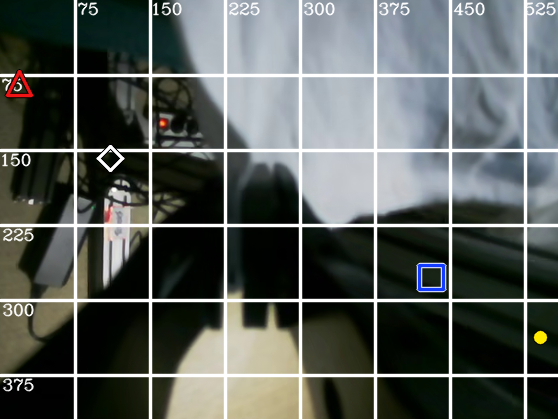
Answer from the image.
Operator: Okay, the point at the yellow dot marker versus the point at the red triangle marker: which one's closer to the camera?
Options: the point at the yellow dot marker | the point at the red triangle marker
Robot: the point at the yellow dot marker
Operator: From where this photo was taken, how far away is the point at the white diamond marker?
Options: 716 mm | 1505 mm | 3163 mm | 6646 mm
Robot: 716 mm
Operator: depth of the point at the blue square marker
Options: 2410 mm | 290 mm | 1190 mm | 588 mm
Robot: 290 mm
